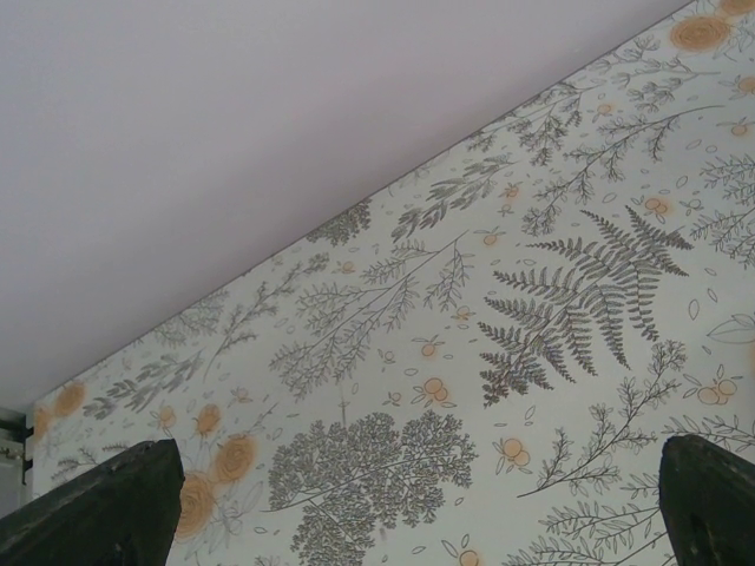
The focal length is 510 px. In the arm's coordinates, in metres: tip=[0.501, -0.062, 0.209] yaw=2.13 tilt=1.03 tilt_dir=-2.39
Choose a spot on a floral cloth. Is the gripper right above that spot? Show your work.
Floral cloth: pixel (616, 283)
Spot straight below the gripper: (538, 551)
Offset right in the image ≈ 0.066 m
Offset up in the image ≈ 0.143 m
Image right, in the arm's axes = (cos(yaw), sin(yaw)) = (cos(2.13), sin(2.13)) = (-0.531, 0.848)
Image up, in the arm's axes = (-sin(yaw), cos(yaw)) = (-0.848, -0.531)
Move = offset right * image right + offset up * image up = 0.066 * (-0.531, 0.848) + 0.143 * (-0.848, -0.531) = (-0.156, -0.020) m
Goal = tip + move = (0.501, -0.062) + (-0.156, -0.020) = (0.345, -0.082) m
Distance to move = sqrt((-0.156)^2 + (-0.020)^2) = 0.157 m
Lined up (within 0.02 m)? 0.157 >= 0.02, so no
